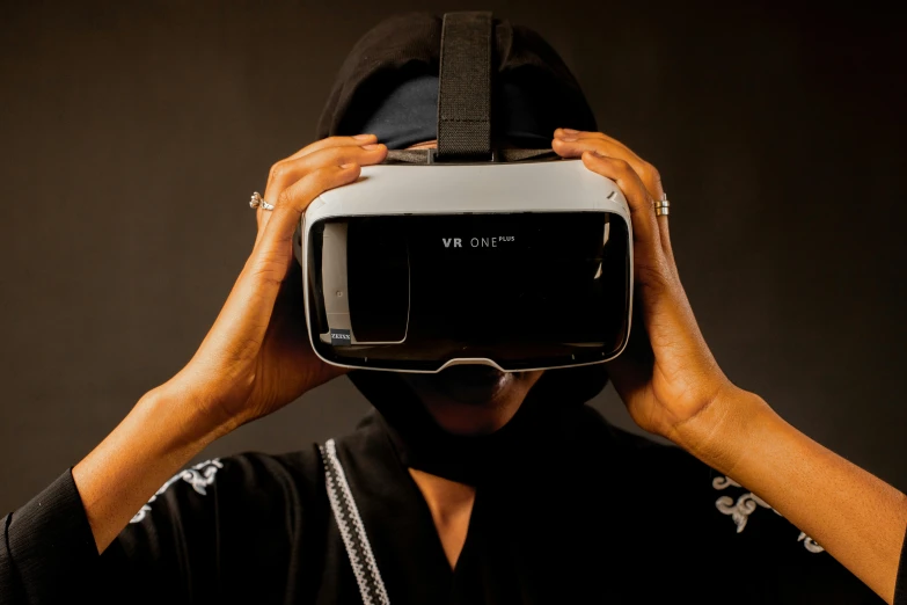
**Question:** What's the range from the camera to the point at [77, 363]? In cm, please.
**Answer:** 118.7 cm

**Question:** Find which of the point at [388, 220] and the point at [178, 234] lies farther from the camera.
**Answer:** The point at [178, 234]

**Question:** What is the depth value of the black head covering at [518, 121]? In cm, please.
**Answer:** 87.8 cm

**Question:** How much further away from here is the point at [817, 12] than the vr headset at [468, 245]? In cm, please.
**Answer:** 42.4 cm

**Question:** Give me the direct distance from the point at [77, 363] to the vr headset at [468, 245]. In cm, please.
**Answer:** 53.7 cm

**Question:** Roughly how far is the point at [178, 234] from the black head covering at [518, 121] in the actual scene? In cm, please.
**Answer:** 42.8 cm

